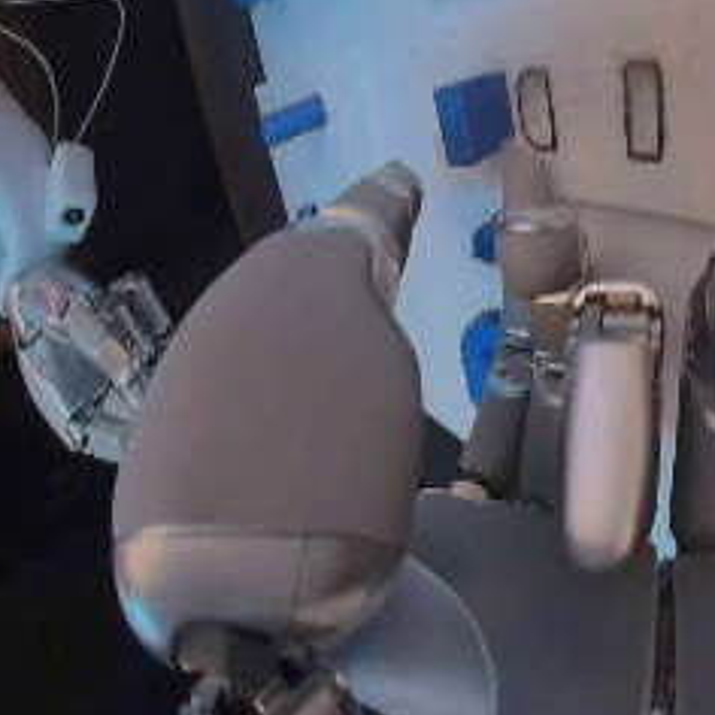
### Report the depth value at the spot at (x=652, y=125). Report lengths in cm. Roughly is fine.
8

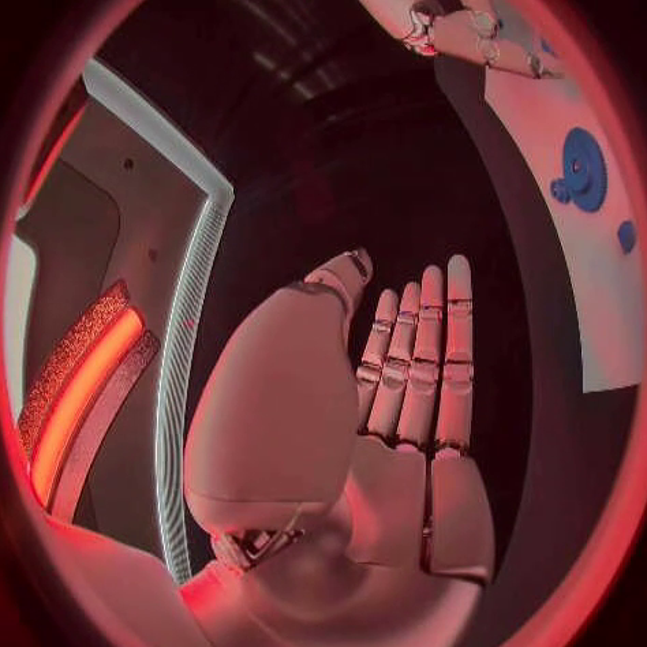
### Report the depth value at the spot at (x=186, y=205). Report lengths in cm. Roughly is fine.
122

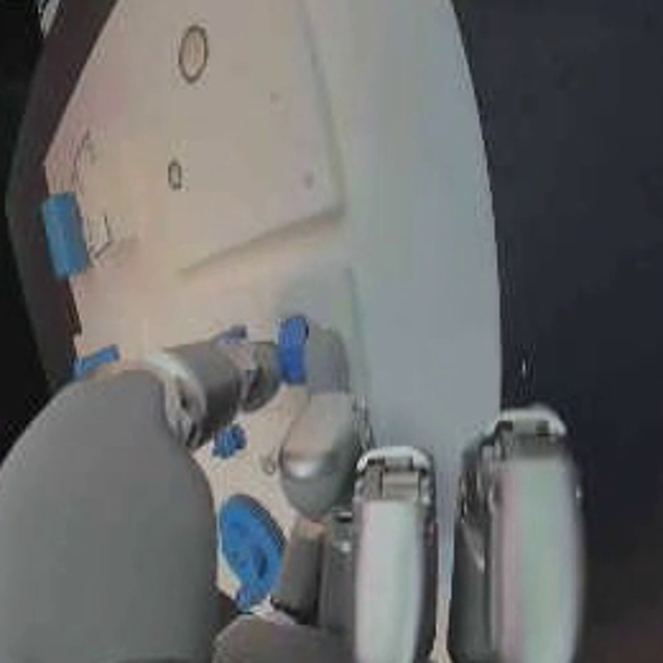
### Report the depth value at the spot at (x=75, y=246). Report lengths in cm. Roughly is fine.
24

